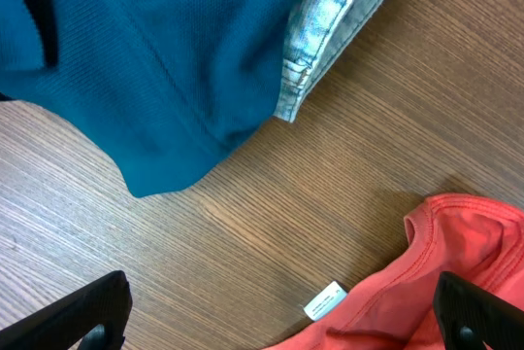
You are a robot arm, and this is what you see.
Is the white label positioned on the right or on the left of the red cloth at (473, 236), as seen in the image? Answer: left
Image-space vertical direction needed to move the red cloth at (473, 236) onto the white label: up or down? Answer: down
